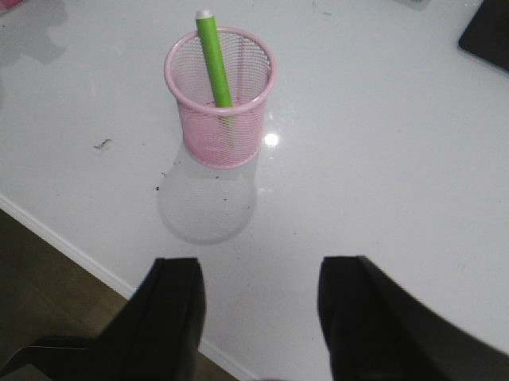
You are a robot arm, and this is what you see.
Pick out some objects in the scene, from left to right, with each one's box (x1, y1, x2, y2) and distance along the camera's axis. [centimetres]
- pink mesh pen holder: [164, 27, 276, 169], 33.8 cm
- green pen: [196, 10, 233, 107], 30.0 cm

